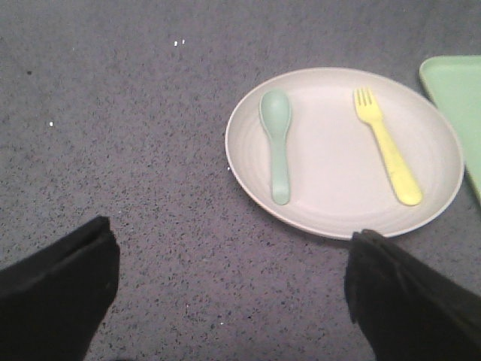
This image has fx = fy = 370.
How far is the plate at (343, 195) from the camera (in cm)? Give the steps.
Actual size ≈ 21.9 cm
Edges: (226, 153), (461, 153)
Size in pixels = 461 − 226 = 235 px
Distance = focal length × actual size / size in pixels = 370 × 21.9 / 235 = 34.5 cm
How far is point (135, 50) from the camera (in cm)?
53.0
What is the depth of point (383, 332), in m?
0.090
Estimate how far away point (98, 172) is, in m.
0.386
